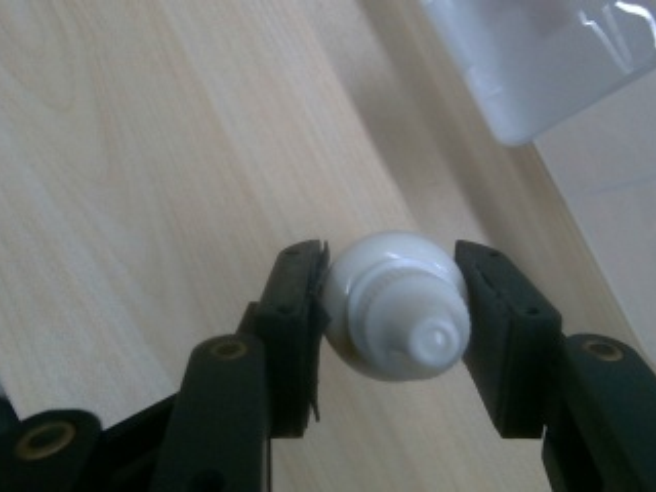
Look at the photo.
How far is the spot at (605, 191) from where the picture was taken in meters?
0.174
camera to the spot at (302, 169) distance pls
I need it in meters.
0.168
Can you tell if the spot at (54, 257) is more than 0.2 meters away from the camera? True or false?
False.
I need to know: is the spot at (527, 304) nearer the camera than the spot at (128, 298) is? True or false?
True.
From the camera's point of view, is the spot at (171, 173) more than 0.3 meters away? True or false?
False.
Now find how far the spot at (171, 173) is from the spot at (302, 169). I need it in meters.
0.048
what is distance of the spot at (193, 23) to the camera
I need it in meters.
0.167
